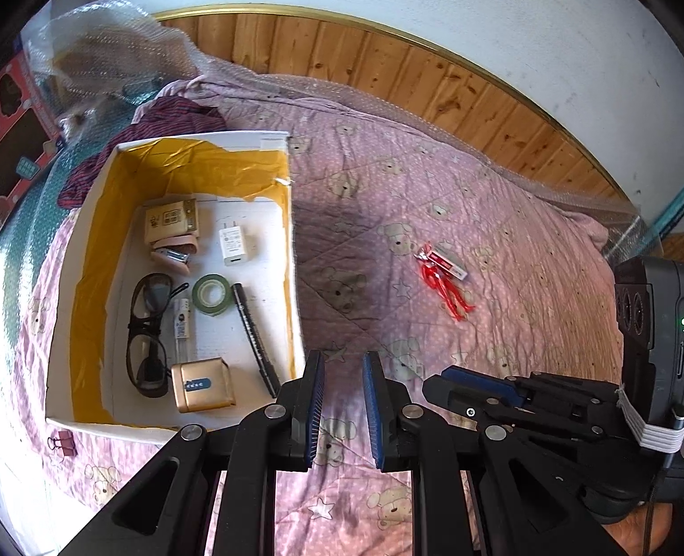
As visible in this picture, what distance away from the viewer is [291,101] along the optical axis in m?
0.523

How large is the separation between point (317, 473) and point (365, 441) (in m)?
0.066

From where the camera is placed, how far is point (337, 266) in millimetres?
364

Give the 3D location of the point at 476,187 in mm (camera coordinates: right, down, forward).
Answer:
(308, -209, 553)

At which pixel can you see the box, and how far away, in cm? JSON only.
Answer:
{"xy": [271, 241], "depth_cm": 35.4}

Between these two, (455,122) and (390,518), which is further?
(455,122)

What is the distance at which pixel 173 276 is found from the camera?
0.970 feet

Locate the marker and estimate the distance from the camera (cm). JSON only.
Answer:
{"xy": [255, 337], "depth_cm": 28.2}

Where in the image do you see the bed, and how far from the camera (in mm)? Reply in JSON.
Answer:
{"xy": [498, 235], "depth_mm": 496}

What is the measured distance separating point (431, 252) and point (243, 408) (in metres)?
0.316

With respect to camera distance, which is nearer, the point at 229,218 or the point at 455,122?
the point at 229,218

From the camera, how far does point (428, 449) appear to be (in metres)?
0.060

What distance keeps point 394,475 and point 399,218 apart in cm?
37.3

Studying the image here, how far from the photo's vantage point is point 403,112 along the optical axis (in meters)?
0.537

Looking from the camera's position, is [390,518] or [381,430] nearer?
[381,430]

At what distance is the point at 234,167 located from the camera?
1.030 feet

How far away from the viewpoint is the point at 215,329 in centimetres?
28.5

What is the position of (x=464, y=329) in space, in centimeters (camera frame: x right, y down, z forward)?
(17.9, 7.4, 36.9)

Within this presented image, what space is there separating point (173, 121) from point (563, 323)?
2.746 ft

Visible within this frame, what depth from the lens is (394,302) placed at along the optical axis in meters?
0.358
